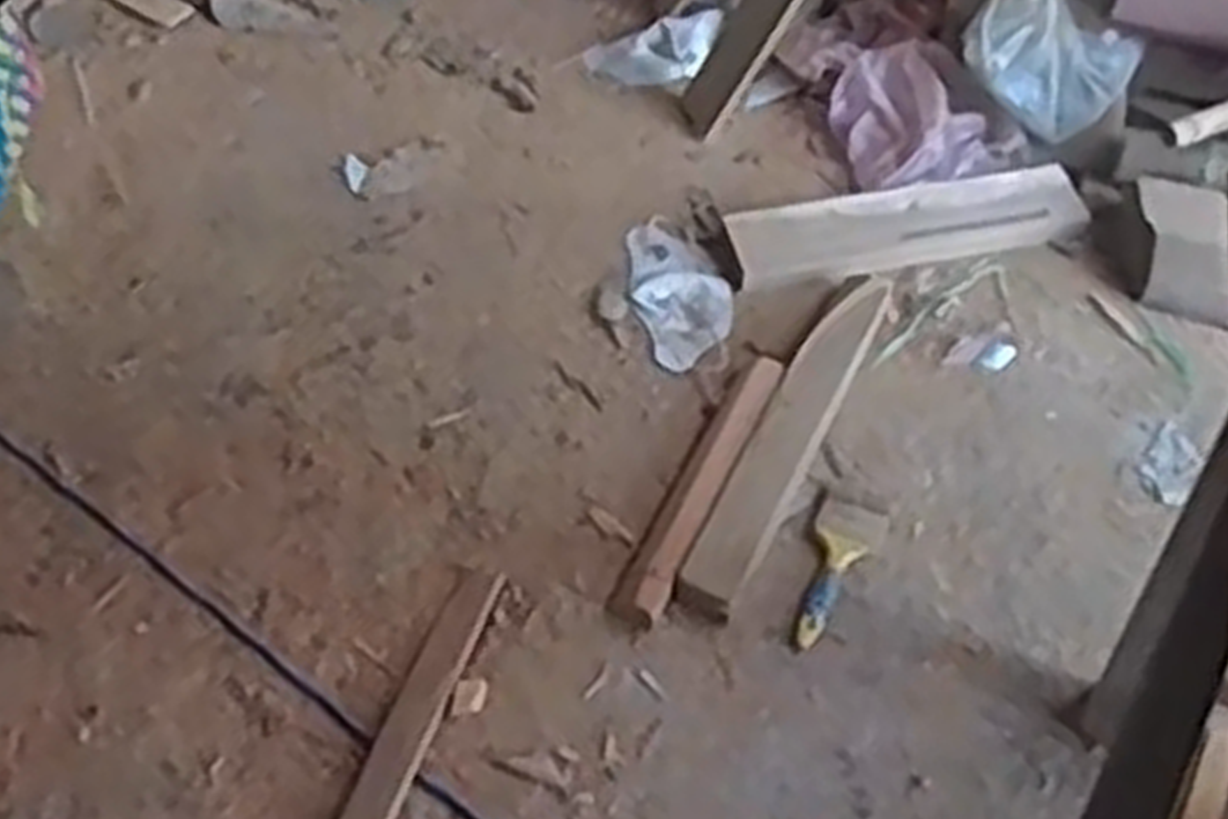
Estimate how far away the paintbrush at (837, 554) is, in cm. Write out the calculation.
Edges: (858, 500), (794, 651)
True size parallel to the image plane ~ 16.7 cm
Apparent size = sqrt((858 - 794)**2 + (651 - 500)**2) = 164 px
Focal length ~ 1560 px
Depth = focal length * true size / apparent size = 1560 * 16.7 / 164 = 158.9 cm
